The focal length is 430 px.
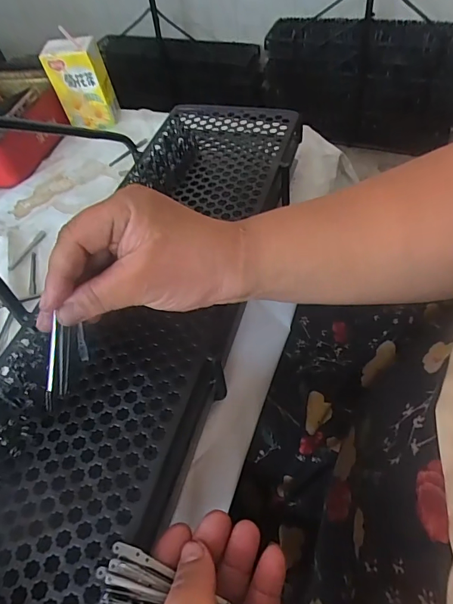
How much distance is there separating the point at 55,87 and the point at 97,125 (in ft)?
0.22

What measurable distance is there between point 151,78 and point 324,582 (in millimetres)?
1444

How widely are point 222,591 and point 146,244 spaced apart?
0.19 metres

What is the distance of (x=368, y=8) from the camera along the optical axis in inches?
49.21

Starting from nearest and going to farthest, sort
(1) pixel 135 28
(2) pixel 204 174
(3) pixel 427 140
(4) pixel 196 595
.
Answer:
(4) pixel 196 595
(2) pixel 204 174
(3) pixel 427 140
(1) pixel 135 28

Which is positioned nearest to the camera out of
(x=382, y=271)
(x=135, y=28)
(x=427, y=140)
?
(x=382, y=271)

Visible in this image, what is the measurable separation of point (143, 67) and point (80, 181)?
41.19 inches

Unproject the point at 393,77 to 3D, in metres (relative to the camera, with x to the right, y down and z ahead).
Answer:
(0.487, -0.655, 1.246)

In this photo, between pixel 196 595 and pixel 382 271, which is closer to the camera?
pixel 196 595

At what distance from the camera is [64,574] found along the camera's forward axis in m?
0.21

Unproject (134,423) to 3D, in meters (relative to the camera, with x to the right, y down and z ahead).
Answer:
(-0.056, 0.075, 0.261)

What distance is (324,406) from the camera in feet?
1.20

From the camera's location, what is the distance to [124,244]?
0.798ft

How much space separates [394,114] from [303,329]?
1.15m

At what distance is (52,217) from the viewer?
0.49m

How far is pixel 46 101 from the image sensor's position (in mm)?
568

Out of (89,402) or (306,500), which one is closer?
(89,402)

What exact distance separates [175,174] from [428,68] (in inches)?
46.96

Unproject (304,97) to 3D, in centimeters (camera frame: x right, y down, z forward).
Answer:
(23.8, -62.4, 130.4)

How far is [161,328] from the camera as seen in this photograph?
30.0 centimetres

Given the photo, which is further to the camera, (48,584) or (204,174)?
(204,174)

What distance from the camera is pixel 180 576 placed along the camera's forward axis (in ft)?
0.67

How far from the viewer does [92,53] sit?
1.712ft
